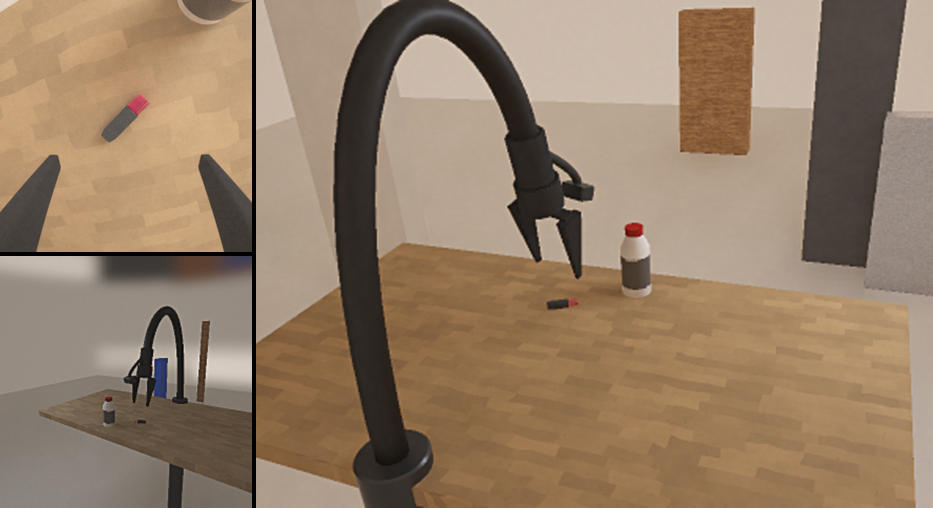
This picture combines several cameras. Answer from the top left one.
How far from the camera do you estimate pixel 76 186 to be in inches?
8.20

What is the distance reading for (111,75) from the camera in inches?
6.93

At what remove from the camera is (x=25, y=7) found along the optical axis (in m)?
0.164

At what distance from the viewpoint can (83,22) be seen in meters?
0.165

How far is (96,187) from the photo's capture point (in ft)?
0.677

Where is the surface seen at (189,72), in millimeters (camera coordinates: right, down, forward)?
(56, -47, 169)

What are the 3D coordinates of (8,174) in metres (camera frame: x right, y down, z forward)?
(-0.143, 0.058, 0.214)

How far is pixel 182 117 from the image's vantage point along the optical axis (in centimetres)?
18.0

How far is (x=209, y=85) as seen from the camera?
0.171 metres

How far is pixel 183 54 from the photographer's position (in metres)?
0.166

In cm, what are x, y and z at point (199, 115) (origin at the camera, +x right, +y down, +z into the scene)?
(6.8, -0.9, 17.8)

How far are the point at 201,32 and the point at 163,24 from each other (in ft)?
0.116

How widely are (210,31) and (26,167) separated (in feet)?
0.770

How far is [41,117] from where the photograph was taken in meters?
0.192

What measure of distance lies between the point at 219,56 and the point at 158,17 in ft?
0.213
